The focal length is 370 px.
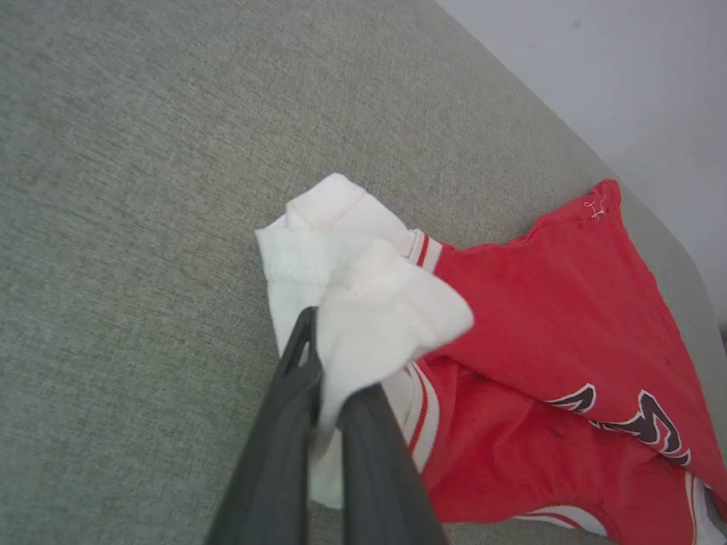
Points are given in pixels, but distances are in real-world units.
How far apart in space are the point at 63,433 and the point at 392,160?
0.176m

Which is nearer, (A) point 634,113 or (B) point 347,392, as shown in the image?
(B) point 347,392

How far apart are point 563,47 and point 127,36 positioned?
1.766 feet

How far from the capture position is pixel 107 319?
11.5 centimetres

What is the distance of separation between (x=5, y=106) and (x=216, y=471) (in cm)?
14.1

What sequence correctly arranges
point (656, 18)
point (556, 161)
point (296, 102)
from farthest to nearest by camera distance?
1. point (656, 18)
2. point (556, 161)
3. point (296, 102)

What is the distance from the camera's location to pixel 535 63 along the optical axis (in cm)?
51.6

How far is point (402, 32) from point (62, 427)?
0.282m

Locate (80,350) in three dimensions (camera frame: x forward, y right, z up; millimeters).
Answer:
(110, -88, -25)

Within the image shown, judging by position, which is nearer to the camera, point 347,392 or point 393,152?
point 347,392

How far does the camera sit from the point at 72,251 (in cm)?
11.3

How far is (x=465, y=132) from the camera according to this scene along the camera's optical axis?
248mm

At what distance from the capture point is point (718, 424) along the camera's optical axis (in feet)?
1.221

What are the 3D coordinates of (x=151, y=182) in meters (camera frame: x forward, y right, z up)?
(0.130, -0.077, 0.033)

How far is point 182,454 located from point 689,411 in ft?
1.107

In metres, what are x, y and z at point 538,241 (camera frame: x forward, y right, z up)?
(0.226, 0.102, 0.018)

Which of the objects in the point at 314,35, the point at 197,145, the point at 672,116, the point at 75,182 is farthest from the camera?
the point at 672,116

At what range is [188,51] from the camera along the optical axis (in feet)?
0.493

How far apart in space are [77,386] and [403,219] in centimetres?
14.8

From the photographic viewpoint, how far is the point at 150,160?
0.429 ft

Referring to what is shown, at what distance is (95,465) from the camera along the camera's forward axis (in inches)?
4.27

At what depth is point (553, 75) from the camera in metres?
0.525

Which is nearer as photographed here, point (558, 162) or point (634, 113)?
point (558, 162)
